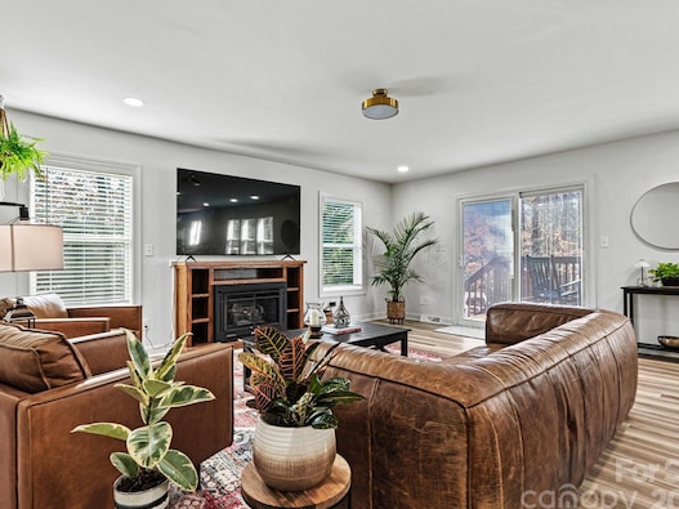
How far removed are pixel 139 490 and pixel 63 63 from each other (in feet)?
9.17

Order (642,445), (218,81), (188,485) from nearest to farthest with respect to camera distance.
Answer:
(188,485) → (642,445) → (218,81)

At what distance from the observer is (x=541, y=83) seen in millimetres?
2981

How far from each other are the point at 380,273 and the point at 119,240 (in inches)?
154

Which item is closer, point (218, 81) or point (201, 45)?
point (201, 45)

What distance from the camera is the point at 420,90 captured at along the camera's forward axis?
310 cm

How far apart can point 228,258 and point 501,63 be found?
11.6 ft

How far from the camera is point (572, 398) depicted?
4.57ft

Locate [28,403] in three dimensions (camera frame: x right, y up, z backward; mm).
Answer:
(-881, -424, -1121)

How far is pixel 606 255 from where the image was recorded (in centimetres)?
456

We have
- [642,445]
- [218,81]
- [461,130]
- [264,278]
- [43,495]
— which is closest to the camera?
[43,495]

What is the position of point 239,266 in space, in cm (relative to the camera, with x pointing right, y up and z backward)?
(-117, -14, -463)

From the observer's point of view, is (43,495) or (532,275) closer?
(43,495)

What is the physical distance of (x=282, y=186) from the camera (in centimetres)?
531

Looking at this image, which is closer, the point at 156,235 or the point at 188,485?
the point at 188,485

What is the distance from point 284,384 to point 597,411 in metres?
1.32

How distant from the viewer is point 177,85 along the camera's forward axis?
2.99 m

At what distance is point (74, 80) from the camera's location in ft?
9.41

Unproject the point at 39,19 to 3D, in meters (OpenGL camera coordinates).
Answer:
(-1.60, 1.25, -2.14)

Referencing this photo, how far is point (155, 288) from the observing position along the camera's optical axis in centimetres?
426

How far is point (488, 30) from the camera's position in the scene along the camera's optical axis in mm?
2288

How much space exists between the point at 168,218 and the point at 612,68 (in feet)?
13.6

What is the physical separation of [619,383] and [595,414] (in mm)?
489
